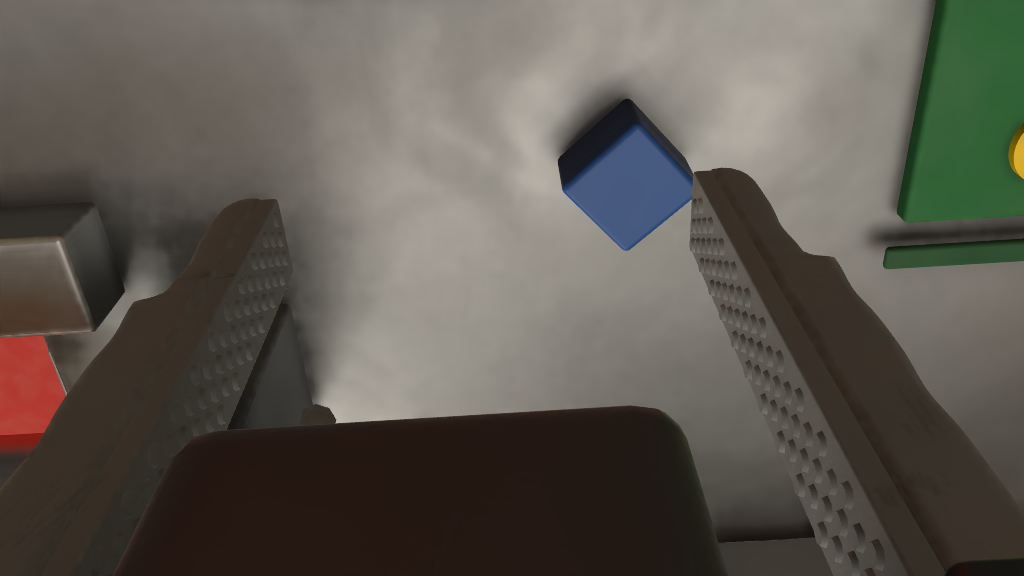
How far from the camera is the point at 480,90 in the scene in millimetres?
255

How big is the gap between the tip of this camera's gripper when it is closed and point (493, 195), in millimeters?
106

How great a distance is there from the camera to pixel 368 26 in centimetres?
24.5

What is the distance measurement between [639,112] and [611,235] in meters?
0.037

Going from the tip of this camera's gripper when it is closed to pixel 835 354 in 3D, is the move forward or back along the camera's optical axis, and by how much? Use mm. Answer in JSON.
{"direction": "back", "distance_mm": 61}

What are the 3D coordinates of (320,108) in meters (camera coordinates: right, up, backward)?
(-0.058, 0.055, -0.257)

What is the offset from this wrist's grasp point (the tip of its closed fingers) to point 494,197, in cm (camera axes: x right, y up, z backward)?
(-0.1, 1.6, -10.5)

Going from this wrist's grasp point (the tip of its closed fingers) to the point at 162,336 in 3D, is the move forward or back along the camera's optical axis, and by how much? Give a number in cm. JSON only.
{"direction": "back", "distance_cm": 4.7}

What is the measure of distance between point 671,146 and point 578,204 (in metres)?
0.036

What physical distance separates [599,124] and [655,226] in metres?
0.036

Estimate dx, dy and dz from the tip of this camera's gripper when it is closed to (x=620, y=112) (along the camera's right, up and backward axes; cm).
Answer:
(3.7, 3.9, -8.2)

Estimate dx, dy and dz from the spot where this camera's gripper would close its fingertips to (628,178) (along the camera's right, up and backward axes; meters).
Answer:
(0.039, 0.019, -0.075)

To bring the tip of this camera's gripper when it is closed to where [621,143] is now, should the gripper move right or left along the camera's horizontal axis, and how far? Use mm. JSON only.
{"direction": "right", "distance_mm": 36}

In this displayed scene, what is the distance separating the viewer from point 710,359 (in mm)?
307

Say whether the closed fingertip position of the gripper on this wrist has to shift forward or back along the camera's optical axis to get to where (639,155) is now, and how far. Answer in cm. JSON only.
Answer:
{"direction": "forward", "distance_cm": 7.2}

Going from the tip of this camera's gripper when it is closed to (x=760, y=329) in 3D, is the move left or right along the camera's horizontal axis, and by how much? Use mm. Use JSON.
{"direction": "right", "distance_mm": 40}

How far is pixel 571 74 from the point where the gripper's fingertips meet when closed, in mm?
102

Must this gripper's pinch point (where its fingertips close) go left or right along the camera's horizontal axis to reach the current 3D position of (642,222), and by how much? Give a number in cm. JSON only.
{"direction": "right", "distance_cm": 4.4}

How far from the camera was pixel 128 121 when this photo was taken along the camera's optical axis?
0.846 feet

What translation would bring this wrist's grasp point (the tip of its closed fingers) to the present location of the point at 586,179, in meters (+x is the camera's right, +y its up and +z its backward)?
(0.026, 0.018, -0.075)
